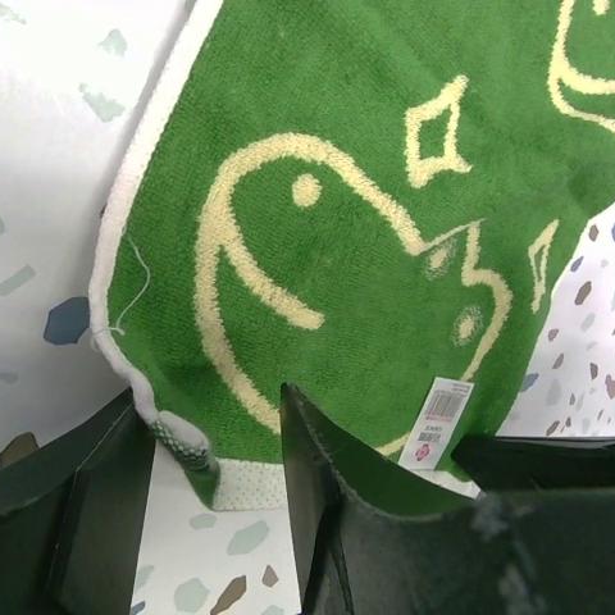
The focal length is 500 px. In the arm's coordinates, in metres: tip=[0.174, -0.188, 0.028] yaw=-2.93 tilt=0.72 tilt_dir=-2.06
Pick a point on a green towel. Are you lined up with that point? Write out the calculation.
Green towel: at (359, 188)
Spot straight below the gripper: (194, 375)
Gap right in the image ≈ 0.059 m
Gap up in the image ≈ 0.057 m
Image right, in the arm's axes = (cos(yaw), sin(yaw)) = (cos(-2.93), sin(-2.93)) = (-0.978, -0.210)
Image up, in the arm's axes = (-sin(yaw), cos(yaw)) = (0.210, -0.978)
Move = gap right × image right + gap up × image up = 0.059 × (-0.978, -0.210) + 0.057 × (0.210, -0.978) = (-0.046, -0.068) m
New position = tip + move = (0.174, -0.188) + (-0.046, -0.068) = (0.128, -0.256) m
Length of the move = √((-0.046)² + (-0.068)²) = 0.082 m
Lined up (within 0.02 m)? 0.082 ≥ 0.02, so no
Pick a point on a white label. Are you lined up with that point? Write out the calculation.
White label: at (447, 397)
Spot straight below the gripper: (194, 375)
Gap right in the image ≈ 0.127 m
Gap up in the image ≈ -0.041 m
Image right, in the arm's axes = (cos(yaw), sin(yaw)) = (cos(-2.93), sin(-2.93)) = (-0.978, -0.210)
Image up, in the arm's axes = (-sin(yaw), cos(yaw)) = (0.210, -0.978)
Move = gap right × image right + gap up × image up = 0.127 × (-0.978, -0.210) + (-0.041) × (0.210, -0.978) = (-0.133, 0.013) m
New position = tip + move = (0.174, -0.188) + (-0.133, 0.013) = (0.041, -0.175) m
Length of the move = √((-0.133)² + 0.013²) = 0.134 m
Lined up (within 0.02 m)? 0.134 ≥ 0.02, so no
